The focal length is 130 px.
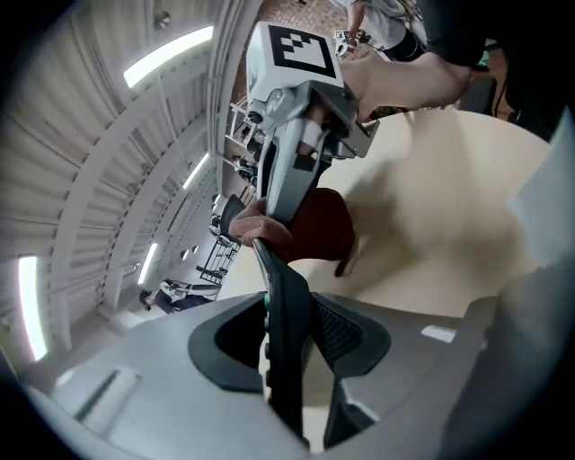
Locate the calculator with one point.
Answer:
(283,314)

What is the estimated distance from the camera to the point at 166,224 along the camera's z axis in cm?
367.3

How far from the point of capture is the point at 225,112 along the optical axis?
260.7cm

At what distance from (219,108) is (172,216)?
142.55 inches

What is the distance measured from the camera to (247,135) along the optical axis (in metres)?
2.559

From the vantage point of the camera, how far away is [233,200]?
1.178 metres

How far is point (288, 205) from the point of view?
12.3cm

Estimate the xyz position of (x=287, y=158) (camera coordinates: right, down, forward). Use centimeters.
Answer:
(0.2, -5.7, 10.5)

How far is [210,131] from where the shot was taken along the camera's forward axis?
9.540ft

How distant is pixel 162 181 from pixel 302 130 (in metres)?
3.596

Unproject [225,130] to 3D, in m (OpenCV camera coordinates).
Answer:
(-1.692, -2.762, 3.191)

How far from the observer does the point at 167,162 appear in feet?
7.460

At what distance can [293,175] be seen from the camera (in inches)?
4.37
